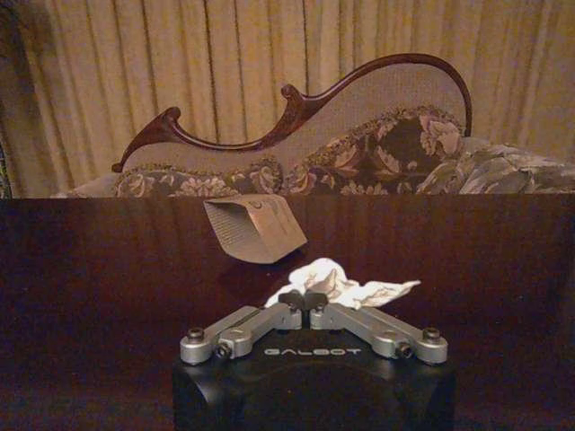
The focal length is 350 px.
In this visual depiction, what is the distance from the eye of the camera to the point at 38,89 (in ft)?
7.084

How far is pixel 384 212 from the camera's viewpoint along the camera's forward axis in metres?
0.441

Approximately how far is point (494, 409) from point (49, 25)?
8.794 feet

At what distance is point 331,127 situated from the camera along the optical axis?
156.4cm

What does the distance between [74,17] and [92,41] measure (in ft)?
0.497

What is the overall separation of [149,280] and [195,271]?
0.131 feet

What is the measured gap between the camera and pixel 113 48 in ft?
6.800

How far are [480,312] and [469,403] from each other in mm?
84

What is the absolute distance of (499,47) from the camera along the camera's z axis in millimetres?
1933

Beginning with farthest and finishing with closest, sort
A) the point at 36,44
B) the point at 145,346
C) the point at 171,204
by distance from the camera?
1. the point at 36,44
2. the point at 171,204
3. the point at 145,346

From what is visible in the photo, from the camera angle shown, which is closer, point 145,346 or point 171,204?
point 145,346

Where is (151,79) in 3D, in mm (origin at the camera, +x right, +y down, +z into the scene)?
(-808, -844, 2125)

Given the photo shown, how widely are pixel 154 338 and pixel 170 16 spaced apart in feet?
7.253

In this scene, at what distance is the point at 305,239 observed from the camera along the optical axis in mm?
350

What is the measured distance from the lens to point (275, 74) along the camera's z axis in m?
2.065

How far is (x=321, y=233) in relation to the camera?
0.388 metres

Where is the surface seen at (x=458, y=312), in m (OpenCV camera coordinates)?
(0.124, 0.068, 0.249)

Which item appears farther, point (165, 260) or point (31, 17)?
point (31, 17)

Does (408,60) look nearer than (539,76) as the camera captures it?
Yes

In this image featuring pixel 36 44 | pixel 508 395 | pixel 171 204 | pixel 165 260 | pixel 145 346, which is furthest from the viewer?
pixel 36 44

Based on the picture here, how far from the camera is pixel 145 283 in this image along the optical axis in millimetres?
305

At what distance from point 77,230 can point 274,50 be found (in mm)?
1875

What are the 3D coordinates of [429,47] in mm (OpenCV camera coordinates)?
(817, -961, 1959)
